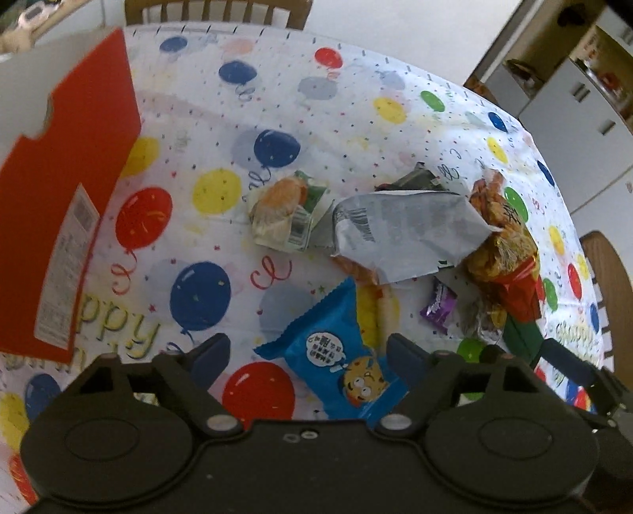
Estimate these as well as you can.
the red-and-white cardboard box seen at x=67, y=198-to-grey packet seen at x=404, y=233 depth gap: 6 centimetres
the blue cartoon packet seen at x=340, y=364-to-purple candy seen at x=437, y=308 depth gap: 6 centimetres
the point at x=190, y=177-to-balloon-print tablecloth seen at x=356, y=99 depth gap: 8 centimetres
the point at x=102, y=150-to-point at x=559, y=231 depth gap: 16 centimetres
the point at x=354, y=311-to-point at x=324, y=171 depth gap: 7 centimetres
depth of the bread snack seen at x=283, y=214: 17 centimetres
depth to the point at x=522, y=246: 17 centimetres
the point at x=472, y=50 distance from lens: 78 centimetres
